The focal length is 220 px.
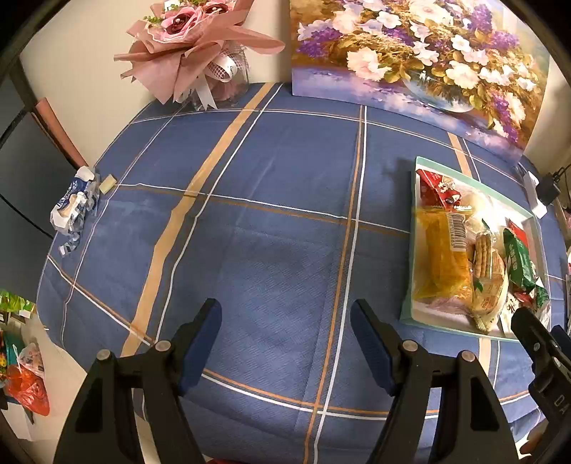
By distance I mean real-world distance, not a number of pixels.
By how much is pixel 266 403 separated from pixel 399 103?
0.54 m

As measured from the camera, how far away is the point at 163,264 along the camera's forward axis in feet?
0.82

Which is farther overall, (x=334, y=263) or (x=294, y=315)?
(x=334, y=263)

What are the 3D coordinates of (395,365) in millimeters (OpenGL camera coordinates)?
(40, -43, -62)

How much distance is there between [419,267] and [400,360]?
6.00 inches

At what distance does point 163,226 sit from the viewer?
27.5 cm

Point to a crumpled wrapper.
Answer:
(73, 205)

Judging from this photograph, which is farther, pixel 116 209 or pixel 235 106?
pixel 235 106

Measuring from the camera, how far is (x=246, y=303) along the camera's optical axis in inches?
8.76

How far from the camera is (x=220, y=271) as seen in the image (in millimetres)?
241

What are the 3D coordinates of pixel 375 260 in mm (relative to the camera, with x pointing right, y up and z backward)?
(102, -18, -232)

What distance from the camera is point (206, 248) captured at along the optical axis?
25.5cm

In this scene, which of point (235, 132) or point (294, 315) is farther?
point (235, 132)

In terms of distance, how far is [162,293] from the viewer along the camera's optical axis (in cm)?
23.3

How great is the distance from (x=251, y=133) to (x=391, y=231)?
27.8 centimetres

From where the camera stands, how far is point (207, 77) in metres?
0.30

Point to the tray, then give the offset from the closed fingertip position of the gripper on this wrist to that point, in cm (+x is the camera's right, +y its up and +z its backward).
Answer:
[416, 250], offset (13.6, 2.9, -6.7)

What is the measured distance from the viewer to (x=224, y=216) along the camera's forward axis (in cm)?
27.2

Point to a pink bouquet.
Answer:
(193,50)

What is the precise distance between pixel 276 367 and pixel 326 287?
97 millimetres
